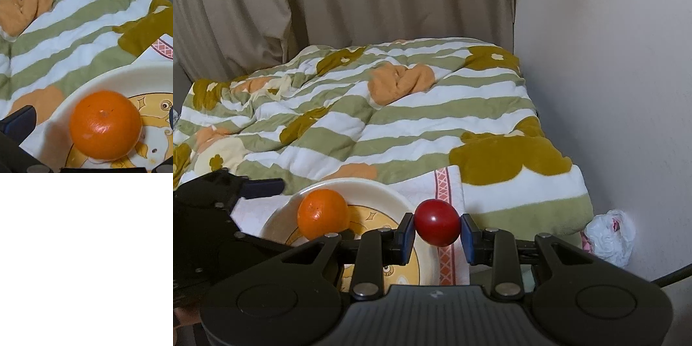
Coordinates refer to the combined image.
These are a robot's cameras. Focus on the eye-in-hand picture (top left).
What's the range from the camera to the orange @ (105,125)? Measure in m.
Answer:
0.154 m.
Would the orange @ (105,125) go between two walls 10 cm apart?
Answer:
Yes.
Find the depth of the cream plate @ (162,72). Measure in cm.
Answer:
20.4 cm.
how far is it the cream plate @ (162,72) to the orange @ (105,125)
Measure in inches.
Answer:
3.2 in.
